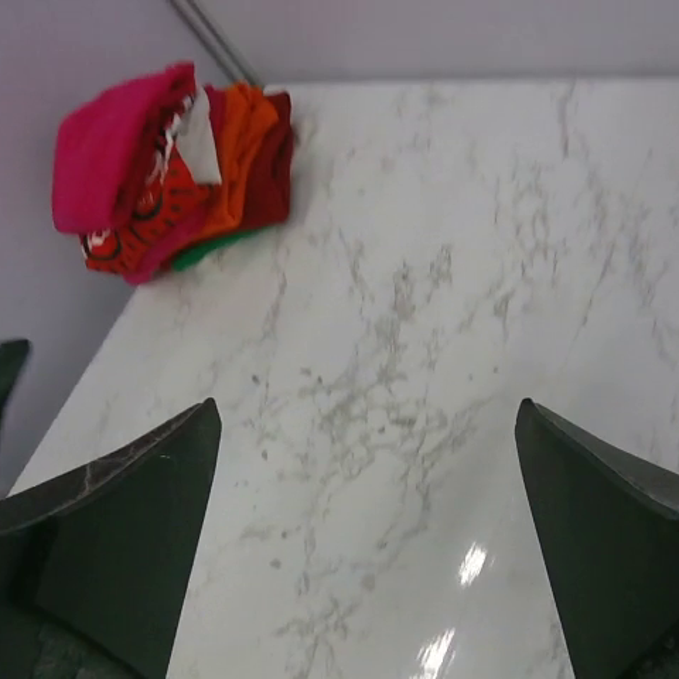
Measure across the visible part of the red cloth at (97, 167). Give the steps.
True size ≈ 19.9 cm
Edges: (65, 232), (144, 77)
Size in the image = √((144 − 65)² + (232 − 77)²) = 174 px
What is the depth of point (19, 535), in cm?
6.8
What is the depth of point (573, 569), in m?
0.11
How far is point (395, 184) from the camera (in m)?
0.63
